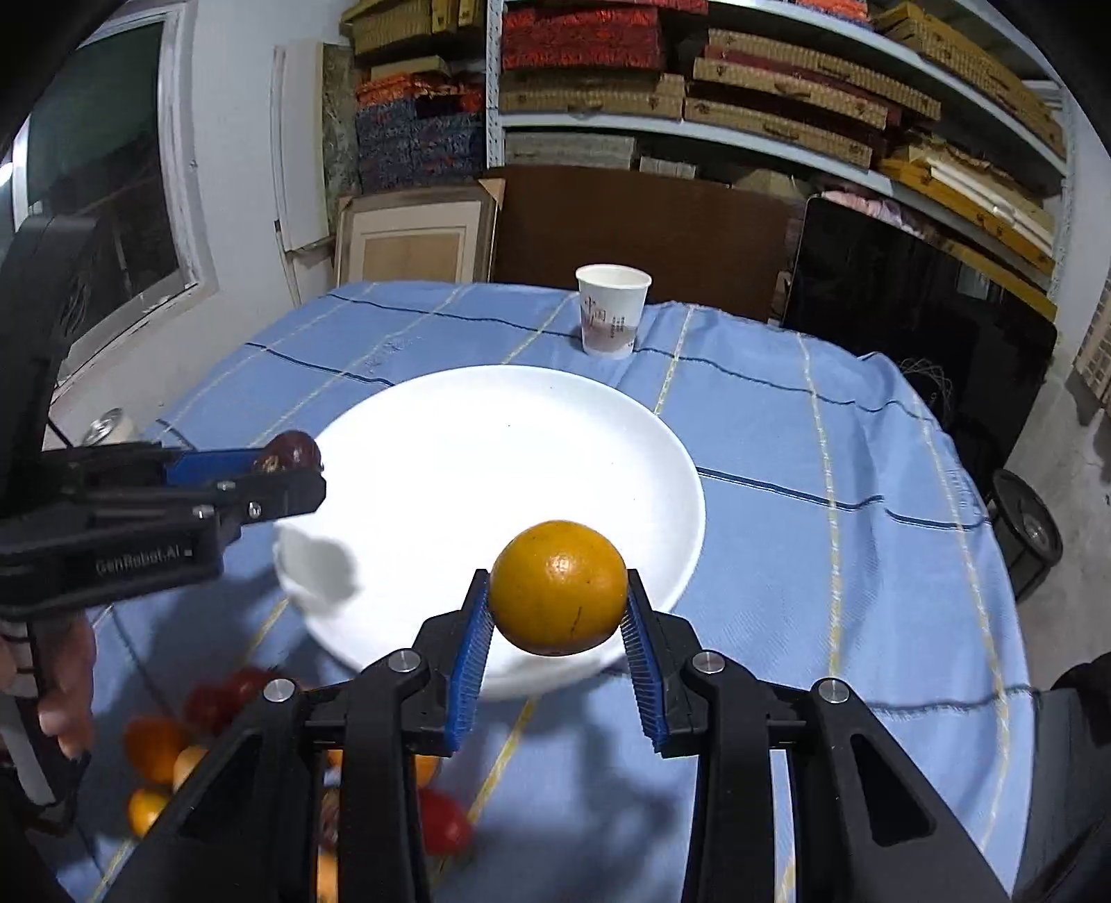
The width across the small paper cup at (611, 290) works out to 5.9 centimetres.
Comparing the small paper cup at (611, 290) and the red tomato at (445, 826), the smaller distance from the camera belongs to the red tomato.
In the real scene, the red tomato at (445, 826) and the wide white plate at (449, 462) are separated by 23.2 centimetres, point to point.
